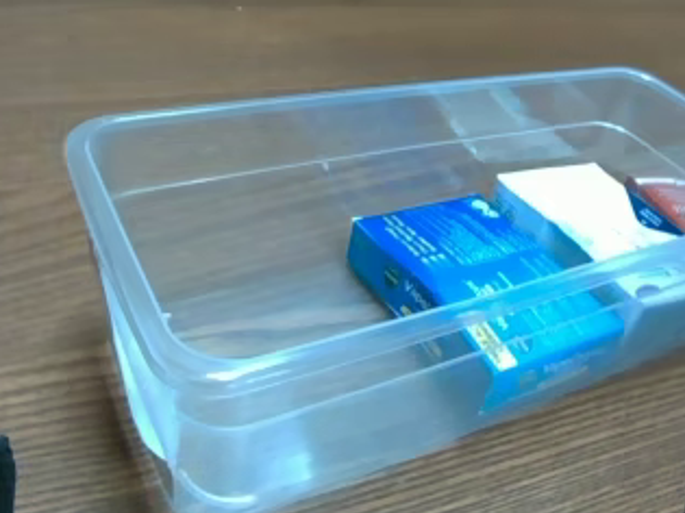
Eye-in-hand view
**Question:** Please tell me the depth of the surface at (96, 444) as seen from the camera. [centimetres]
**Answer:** 27.1 centimetres.

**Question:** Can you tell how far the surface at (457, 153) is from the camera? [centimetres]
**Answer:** 36.1 centimetres.

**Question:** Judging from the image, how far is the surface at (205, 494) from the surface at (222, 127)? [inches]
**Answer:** 5.5 inches.

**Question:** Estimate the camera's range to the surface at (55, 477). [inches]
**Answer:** 10.2 inches.

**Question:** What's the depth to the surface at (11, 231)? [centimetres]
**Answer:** 35.1 centimetres.

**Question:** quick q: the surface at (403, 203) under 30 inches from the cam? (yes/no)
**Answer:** Yes.

